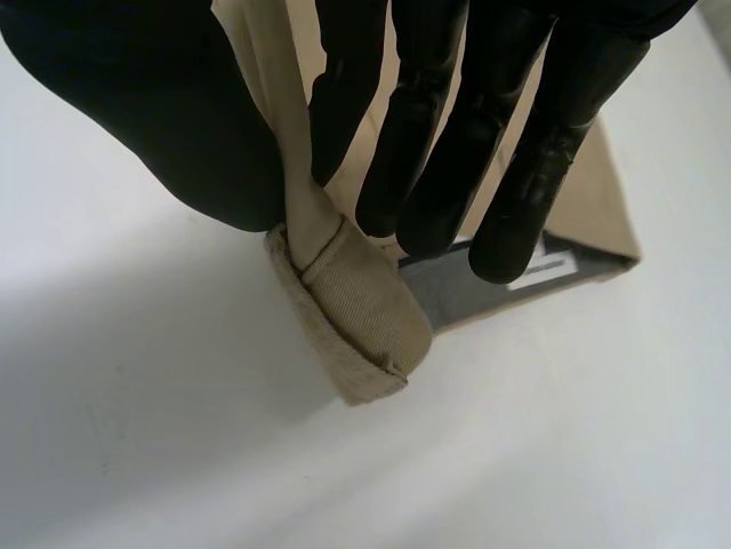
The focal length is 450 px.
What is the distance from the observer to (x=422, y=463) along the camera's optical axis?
0.222 meters

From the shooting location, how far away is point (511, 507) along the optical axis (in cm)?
23.9

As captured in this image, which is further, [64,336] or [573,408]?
[573,408]

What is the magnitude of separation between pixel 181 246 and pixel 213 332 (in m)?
0.042

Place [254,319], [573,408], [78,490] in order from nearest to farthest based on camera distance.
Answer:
[78,490], [254,319], [573,408]

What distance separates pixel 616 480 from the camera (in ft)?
0.913

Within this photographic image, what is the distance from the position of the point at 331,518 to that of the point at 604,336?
22.5 cm

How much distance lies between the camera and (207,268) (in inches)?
8.05

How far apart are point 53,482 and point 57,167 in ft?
0.413

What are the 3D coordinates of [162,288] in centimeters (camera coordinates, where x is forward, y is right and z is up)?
(19.4, -8.6, -0.8)

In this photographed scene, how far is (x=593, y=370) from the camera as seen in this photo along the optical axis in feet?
0.973

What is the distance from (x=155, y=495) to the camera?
173 mm

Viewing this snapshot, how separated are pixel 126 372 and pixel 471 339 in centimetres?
17.5

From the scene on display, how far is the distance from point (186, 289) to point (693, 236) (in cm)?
44.4

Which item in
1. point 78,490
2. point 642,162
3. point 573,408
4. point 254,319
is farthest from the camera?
point 642,162

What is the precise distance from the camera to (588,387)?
289 millimetres

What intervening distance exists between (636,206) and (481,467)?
0.906ft

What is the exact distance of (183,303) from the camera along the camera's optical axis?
0.642 ft

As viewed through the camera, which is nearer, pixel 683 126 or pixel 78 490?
pixel 78 490

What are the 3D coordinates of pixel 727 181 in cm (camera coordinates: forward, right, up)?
(48.6, 39.9, 9.8)

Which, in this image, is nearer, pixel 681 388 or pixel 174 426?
pixel 174 426

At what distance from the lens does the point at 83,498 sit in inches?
6.46

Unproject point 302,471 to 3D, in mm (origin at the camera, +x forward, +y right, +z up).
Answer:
(198, -26, -88)
